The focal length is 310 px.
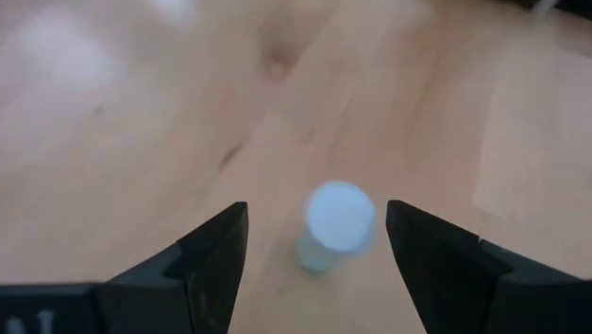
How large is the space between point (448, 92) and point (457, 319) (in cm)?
19.7

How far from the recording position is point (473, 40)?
10.29 inches

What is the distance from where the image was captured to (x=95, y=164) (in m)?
0.175

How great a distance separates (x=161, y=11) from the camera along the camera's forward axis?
0.239 metres

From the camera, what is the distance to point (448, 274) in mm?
76

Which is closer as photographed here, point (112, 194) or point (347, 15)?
point (112, 194)

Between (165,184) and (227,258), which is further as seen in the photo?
(165,184)

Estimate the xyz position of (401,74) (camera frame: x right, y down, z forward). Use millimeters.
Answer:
(81, -71, 233)

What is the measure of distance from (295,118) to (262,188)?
5.5cm

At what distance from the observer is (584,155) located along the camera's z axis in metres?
0.214

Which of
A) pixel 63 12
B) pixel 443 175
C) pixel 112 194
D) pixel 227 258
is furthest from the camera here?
pixel 63 12

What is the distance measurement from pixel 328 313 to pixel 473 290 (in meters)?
0.098

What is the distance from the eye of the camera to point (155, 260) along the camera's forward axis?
6.6cm

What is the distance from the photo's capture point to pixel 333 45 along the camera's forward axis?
0.788 ft

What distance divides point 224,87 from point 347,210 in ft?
0.455

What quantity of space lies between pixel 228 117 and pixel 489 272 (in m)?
0.168

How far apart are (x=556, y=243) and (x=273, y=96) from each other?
196mm

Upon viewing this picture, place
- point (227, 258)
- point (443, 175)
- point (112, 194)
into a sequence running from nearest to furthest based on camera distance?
point (227, 258)
point (112, 194)
point (443, 175)

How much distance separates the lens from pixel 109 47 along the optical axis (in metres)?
0.217

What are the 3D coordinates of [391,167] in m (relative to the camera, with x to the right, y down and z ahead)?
(0.060, 0.000, 0.194)

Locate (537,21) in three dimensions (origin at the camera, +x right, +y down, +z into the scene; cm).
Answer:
(22.4, -13.5, 28.3)

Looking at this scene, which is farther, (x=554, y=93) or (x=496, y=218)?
(x=554, y=93)

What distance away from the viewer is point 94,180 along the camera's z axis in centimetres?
17.0
